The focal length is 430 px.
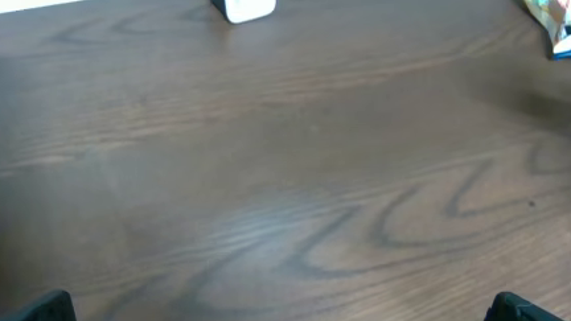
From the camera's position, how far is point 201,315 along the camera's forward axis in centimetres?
39.3

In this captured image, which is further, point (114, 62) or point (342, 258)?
point (114, 62)

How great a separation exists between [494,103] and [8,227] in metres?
0.625

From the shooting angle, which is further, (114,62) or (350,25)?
(350,25)

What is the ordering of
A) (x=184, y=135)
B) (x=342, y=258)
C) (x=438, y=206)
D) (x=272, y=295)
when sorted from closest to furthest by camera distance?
(x=272, y=295) → (x=342, y=258) → (x=438, y=206) → (x=184, y=135)

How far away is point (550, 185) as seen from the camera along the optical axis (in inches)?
20.58

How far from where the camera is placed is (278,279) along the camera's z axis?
421 millimetres

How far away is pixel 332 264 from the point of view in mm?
436

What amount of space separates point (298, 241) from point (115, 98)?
30.8cm

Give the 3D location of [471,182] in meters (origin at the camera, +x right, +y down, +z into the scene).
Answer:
(0.222, 0.027, 0.517)

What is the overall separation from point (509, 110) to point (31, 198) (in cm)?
61.7

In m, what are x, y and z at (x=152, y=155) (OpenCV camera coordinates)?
(-0.157, -0.006, 0.504)

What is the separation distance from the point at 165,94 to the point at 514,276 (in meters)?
0.466

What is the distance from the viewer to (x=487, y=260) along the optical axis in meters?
0.453

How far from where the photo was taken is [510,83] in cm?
64.1

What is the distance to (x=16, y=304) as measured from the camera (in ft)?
1.259

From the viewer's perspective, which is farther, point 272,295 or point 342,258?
point 342,258

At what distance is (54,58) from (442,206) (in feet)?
1.819

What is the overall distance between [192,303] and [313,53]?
41.1cm

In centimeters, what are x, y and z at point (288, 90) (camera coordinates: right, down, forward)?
(0.4, -9.6, 59.4)

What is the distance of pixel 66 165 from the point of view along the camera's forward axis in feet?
1.590

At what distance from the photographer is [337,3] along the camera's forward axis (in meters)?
0.747

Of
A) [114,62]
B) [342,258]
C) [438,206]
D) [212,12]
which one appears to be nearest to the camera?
[342,258]
